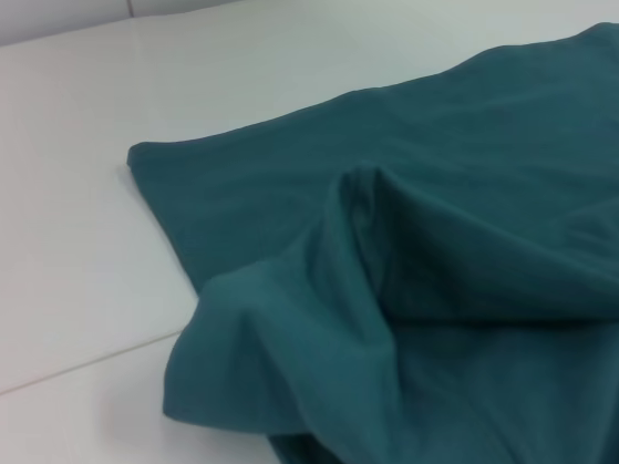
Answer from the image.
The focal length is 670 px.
i need the depth for the spot at pixel <480, 374>
Use centimeters. -> Roughly 27.6 centimeters.
Is the soft ridge at <361, 199> in excess of 38 centimeters from the lens? -> Nope.
Estimate the distance from the camera to the spot at pixel <401, 152>. Use centimeters. -> Roughly 45.2 centimeters.
does the camera sit more than 20 centimeters from the spot at pixel <561, 357> -> Yep.
Given 20 centimeters, is the spot at pixel <162, 292> nearer the camera than that? -> Nope.
